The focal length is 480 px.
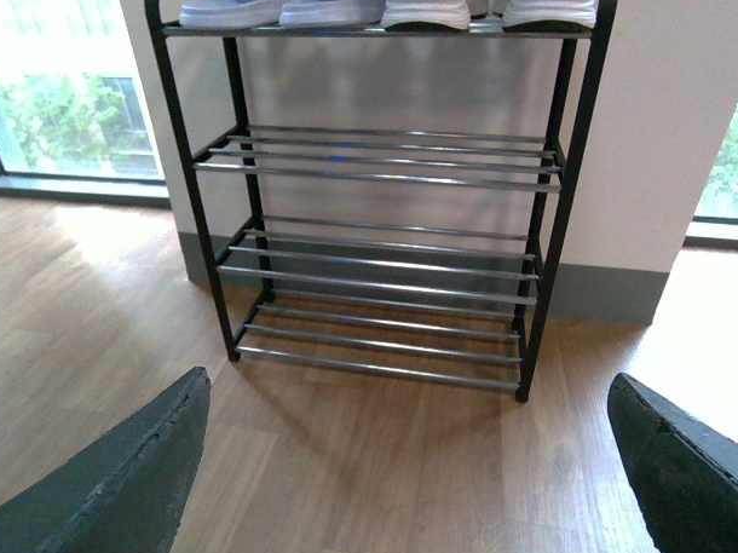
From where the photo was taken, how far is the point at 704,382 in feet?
2.60

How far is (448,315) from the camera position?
3.128 feet

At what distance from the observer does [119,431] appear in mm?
77

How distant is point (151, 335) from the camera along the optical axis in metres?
0.95

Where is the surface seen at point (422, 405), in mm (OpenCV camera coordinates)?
(87, 210, 780)

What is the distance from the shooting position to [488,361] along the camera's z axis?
0.84 meters

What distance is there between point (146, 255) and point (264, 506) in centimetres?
77.7

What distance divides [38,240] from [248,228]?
737mm

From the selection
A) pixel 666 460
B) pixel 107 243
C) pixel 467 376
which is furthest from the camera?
pixel 107 243

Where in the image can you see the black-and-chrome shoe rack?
(382, 176)

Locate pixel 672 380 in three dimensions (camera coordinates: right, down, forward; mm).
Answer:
(507, 174, 797)

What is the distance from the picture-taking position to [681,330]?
90.0cm

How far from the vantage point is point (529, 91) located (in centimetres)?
72.2

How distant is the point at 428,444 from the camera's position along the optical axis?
0.72m

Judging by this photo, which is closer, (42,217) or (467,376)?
(467,376)

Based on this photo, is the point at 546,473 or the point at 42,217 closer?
the point at 546,473

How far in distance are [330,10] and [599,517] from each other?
0.70 metres
